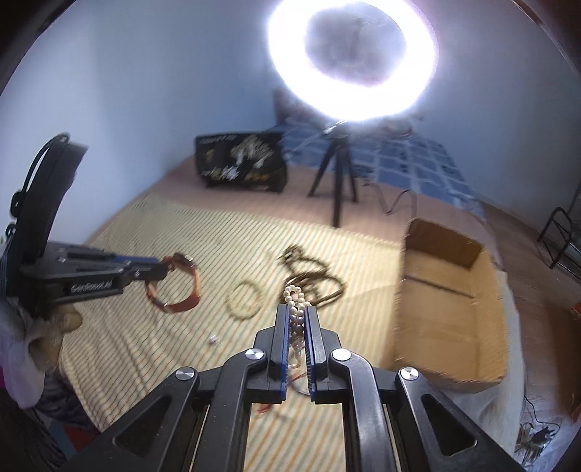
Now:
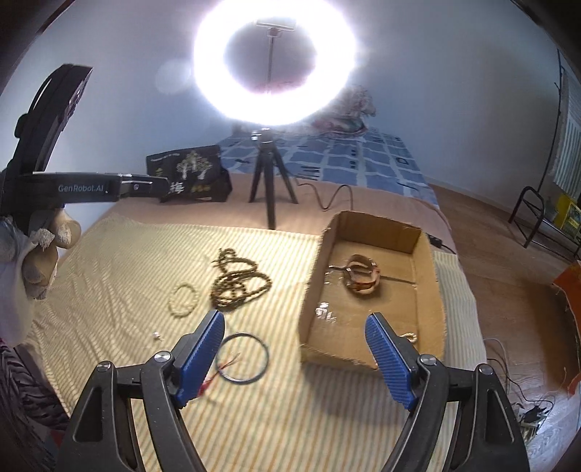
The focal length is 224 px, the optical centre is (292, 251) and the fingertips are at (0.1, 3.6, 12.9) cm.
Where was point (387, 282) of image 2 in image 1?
[451, 295]
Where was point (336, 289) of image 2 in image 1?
[409, 299]
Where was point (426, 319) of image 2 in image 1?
[487, 334]
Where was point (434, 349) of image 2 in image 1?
[496, 362]
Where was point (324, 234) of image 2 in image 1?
[404, 240]
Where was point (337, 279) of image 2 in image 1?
[409, 288]
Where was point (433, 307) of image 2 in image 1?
[494, 323]
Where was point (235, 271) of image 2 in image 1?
[304, 271]
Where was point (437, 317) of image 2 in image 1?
[498, 333]
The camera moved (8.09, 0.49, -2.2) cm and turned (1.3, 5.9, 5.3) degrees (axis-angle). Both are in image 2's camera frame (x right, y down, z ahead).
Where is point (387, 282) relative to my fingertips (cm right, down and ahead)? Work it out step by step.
In image 1: (451, 295)
Lens distortion: too large to triangulate
Depth by eye ≈ 34.0 cm
Right of the camera ≈ 15.5 cm
Down from the camera ≈ 5.0 cm
From the fingertips = (right, down, depth) - fingertips = (15.5, 5.0, 34.0) - (0.1, 3.6, 12.9) = (15.4, 1.4, 21.1) cm
Would closing now pinch that exact spot? no
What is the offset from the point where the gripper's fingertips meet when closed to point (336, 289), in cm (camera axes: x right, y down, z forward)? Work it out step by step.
In image 1: (409, 299)
Lens distortion: too large to triangulate
Depth by eye ≈ 33.2 cm
Right of the camera ≈ 6.7 cm
Down from the camera ≈ 5.8 cm
From the fingertips = (right, down, depth) - fingertips = (6.7, 5.8, 33.2) - (0.1, 3.6, 12.9) = (6.6, 2.2, 20.3) cm
Would closing now pinch that exact spot? no
